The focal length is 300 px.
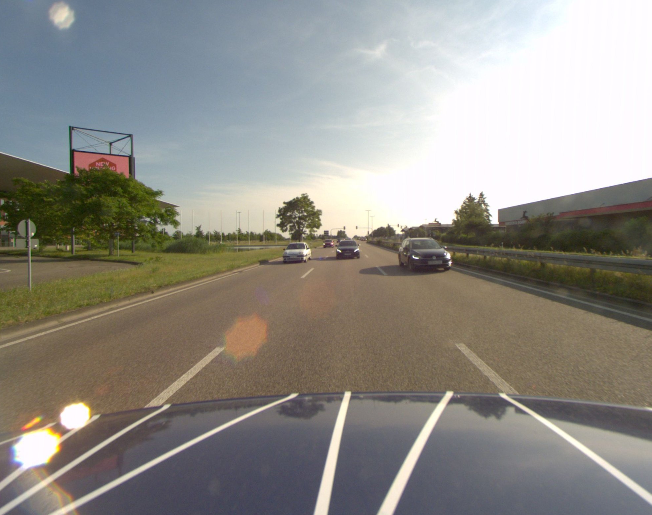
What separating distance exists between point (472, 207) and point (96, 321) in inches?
3168

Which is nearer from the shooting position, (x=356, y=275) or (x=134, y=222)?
(x=356, y=275)

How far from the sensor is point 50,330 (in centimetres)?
658

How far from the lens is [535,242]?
44183mm

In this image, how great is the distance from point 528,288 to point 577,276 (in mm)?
1256

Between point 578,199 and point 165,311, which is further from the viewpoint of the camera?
point 578,199

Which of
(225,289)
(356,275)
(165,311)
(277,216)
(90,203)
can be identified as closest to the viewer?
(165,311)

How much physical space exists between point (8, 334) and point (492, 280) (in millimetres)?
12352

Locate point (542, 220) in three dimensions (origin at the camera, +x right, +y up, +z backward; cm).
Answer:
(3543, 602, -4619)

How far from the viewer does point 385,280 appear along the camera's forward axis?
1131 cm

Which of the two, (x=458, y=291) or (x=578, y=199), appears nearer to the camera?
(x=458, y=291)

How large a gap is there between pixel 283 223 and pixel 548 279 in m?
66.8

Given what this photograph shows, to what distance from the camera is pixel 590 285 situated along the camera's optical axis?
22.3 feet

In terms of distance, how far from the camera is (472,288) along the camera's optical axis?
8939 mm

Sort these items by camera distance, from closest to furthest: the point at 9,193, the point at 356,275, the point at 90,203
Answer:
1. the point at 356,275
2. the point at 90,203
3. the point at 9,193

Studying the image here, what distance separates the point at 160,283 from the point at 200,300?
4925 mm

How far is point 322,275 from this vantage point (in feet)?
45.1

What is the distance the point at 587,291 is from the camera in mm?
6710

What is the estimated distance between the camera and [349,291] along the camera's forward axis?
31.0 ft

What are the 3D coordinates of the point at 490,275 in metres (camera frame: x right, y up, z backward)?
(6.34, -0.68, -11.13)

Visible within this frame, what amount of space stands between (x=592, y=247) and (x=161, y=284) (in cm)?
4307

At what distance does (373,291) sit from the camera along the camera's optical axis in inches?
365

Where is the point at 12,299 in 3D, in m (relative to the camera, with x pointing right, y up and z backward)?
(-9.41, -1.23, -9.96)
